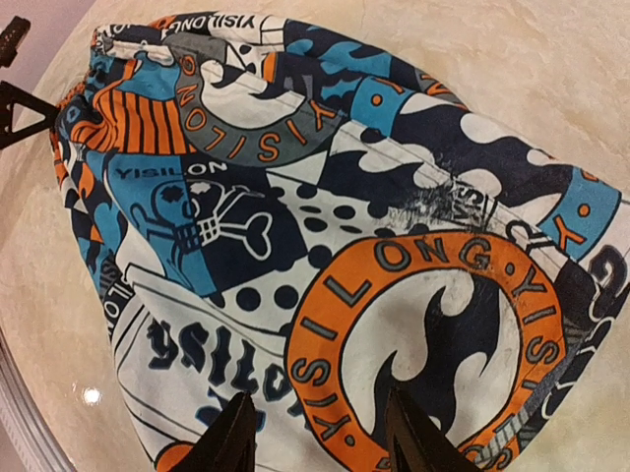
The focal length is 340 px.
> I'd like to know which is nearer the camera: point column 358, row 313 or point column 374, row 41. Return JSON.
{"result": "point column 358, row 313"}
> Determine whether point column 288, row 48 is located at a distance greater than 48 cm from the camera. Return JSON.
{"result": false}
> Measure how far point column 39, row 235 and point column 559, row 429 are from each other. I need it in centimetres. Return JSON.
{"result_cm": 50.2}
> What's the z-distance of point column 123, row 432 from the camera? I need it in centimetres. Return JSON.
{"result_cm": 22.1}
> Point column 123, row 432 to point column 358, row 313, how far? I need it in centimetres. Return JSON.
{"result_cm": 23.4}
